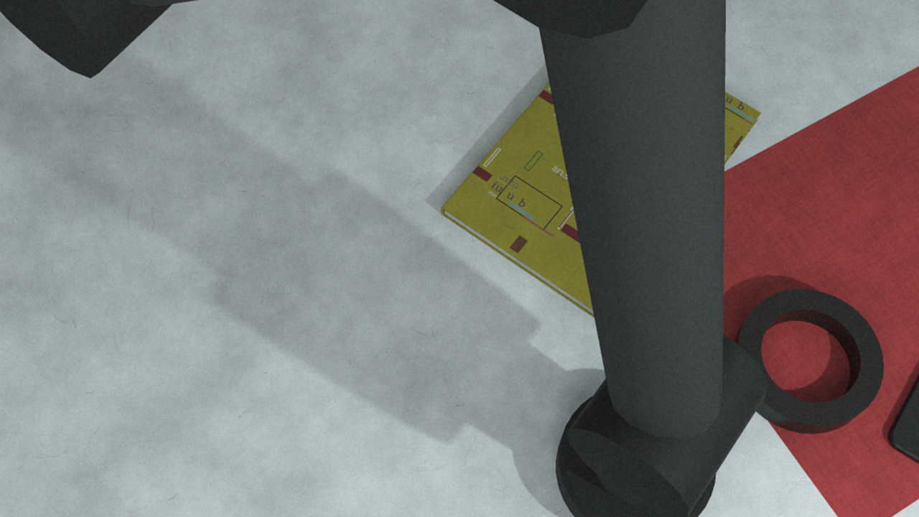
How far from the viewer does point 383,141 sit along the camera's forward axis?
3.010 ft

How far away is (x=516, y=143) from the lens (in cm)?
90.3

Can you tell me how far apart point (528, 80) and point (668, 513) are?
438 mm

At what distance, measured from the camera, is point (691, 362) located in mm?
542

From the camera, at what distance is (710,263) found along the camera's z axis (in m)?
0.481

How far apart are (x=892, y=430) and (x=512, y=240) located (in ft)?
1.077

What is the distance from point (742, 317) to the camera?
84.9cm

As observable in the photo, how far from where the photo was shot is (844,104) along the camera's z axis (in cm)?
93.6

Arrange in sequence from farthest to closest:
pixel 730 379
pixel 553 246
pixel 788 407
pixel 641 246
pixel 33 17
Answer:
pixel 553 246
pixel 788 407
pixel 730 379
pixel 33 17
pixel 641 246

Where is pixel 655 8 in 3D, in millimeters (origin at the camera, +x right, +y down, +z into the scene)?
(63, -80, 337)

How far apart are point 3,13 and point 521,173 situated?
0.472 metres

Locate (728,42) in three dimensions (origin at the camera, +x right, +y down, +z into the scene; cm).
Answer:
(24.7, -19.8, 96.4)

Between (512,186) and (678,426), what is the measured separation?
336 millimetres

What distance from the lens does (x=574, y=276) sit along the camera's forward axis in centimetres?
85.0

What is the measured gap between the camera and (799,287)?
861 millimetres

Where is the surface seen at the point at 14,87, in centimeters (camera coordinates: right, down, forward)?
(-39.8, -15.3, 93.9)

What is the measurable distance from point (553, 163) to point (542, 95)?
0.225 feet

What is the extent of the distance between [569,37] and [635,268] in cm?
13.9

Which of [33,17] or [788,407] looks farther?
[788,407]

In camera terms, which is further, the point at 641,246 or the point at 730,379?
the point at 730,379

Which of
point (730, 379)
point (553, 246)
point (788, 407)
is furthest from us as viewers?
point (553, 246)

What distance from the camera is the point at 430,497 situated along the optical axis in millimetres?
787
